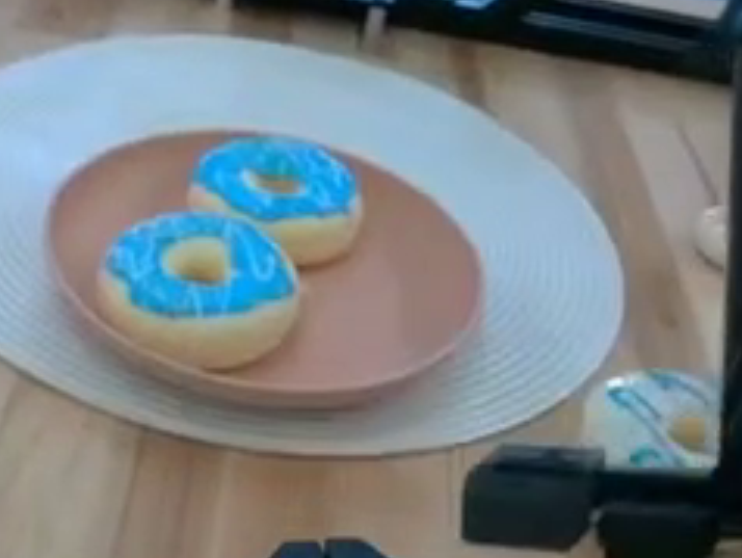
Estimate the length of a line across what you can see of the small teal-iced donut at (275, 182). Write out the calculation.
Real span ≈ 8.1 cm
Edges: (210, 150), (356, 233)
Span in the image = √((356 − 210)² + (233 − 150)²) = 168 px
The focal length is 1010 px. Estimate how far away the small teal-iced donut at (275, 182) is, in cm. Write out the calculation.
Depth = focal length × real span / span in the image = 1010 × 8.1 / 168 = 48.7 cm
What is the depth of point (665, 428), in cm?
39.1
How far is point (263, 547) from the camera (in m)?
0.358
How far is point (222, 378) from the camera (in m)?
0.379
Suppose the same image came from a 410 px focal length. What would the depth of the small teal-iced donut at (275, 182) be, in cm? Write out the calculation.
Depth = focal length × real span / span in the image = 410 × 8.1 / 168 = 19.8 cm
